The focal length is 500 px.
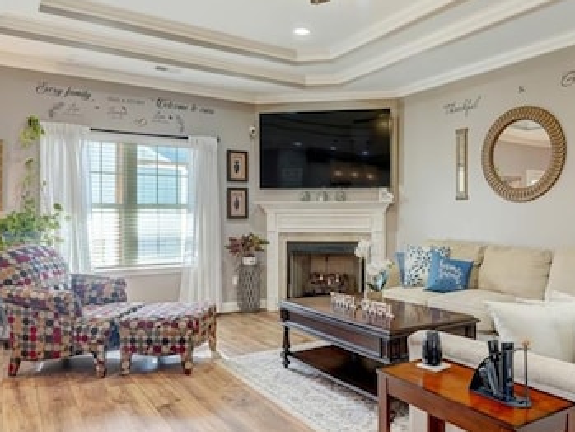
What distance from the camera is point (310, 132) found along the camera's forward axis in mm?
5975

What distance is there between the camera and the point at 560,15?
345 cm

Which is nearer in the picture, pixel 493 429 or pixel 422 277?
pixel 493 429

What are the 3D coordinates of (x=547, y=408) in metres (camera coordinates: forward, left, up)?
(1.40, -0.77, -0.57)

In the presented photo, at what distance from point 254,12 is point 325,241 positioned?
2837 millimetres

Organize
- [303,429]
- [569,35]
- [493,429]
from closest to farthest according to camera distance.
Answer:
1. [493,429]
2. [303,429]
3. [569,35]

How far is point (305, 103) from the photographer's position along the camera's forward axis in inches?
240

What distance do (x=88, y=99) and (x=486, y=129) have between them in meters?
4.04

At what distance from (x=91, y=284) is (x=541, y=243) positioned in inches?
154

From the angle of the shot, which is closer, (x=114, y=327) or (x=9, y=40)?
(x=114, y=327)

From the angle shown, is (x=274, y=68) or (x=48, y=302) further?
(x=274, y=68)

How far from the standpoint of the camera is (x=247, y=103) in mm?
6224

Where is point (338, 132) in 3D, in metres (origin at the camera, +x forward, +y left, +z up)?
(5.88, -0.63, 0.98)

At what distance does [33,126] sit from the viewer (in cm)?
511

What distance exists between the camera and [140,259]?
18.9 feet

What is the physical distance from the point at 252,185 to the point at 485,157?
9.31 ft

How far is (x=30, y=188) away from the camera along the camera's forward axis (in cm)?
514

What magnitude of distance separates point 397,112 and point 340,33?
1.63 meters

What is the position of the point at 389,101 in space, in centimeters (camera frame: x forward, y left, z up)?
(581, -123, 136)

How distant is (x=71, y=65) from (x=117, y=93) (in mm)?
499

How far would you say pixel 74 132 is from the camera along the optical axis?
208 inches

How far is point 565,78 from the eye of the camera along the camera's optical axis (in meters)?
3.92

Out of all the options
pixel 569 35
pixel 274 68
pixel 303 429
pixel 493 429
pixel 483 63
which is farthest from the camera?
pixel 274 68
